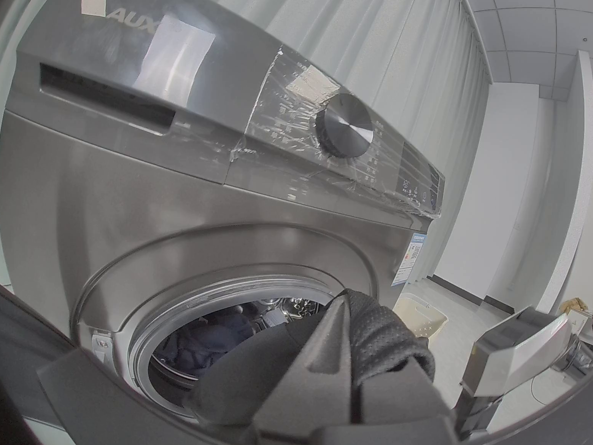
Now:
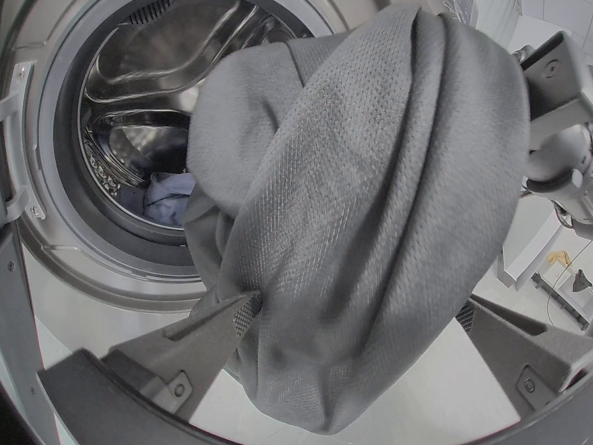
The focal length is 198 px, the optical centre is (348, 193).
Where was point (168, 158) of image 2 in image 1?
hidden
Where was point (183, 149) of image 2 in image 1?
hidden
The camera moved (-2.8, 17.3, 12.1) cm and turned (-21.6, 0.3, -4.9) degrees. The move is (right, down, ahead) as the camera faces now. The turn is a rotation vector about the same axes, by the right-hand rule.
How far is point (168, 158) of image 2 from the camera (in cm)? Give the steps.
Same point in image 1: hidden, so can't triangulate
Estimated depth: about 36.8 cm
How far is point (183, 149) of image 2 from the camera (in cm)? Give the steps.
Same point in image 1: hidden, so can't triangulate
Estimated depth: about 39.0 cm
